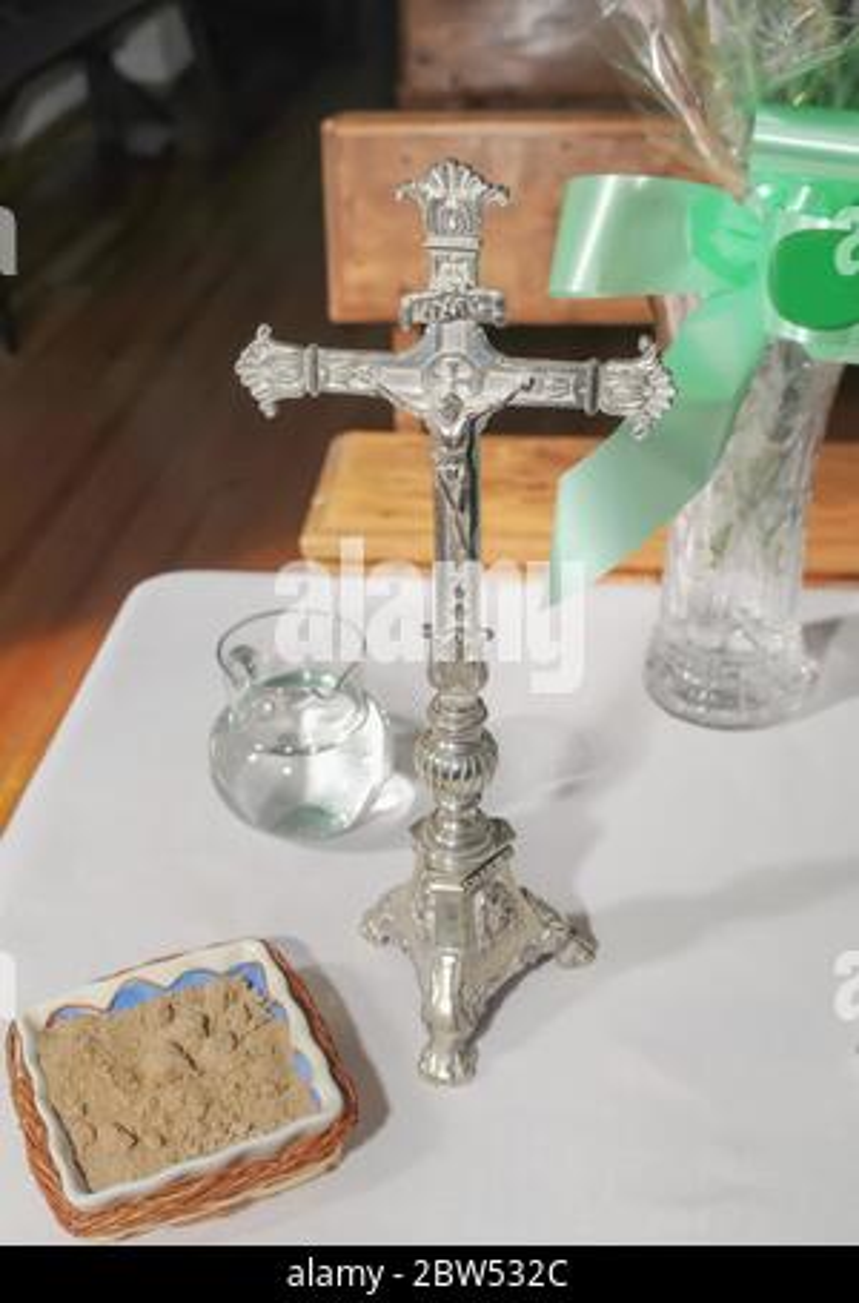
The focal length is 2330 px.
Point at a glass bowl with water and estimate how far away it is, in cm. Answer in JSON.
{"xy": [299, 725], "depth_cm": 100.2}
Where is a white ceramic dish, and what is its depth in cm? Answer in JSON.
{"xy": [153, 989], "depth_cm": 87.4}
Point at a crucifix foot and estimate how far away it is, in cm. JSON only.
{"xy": [468, 946], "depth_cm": 88.4}
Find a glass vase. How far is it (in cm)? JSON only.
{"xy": [745, 559], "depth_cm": 104.1}
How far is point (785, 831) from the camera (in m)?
0.981
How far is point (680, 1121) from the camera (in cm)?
85.3
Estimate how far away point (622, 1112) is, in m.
0.854
